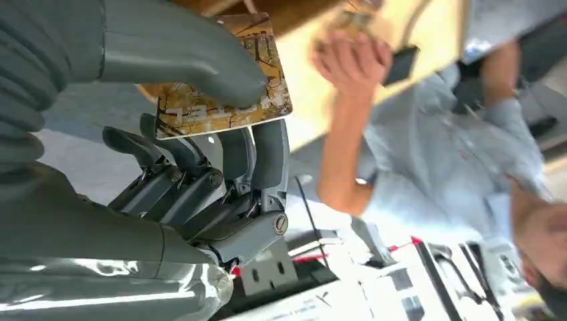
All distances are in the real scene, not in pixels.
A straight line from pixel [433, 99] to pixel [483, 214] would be 290 mm long.
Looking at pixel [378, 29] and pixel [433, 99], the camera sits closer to pixel [378, 29].
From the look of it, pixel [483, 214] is 556 mm from the camera.
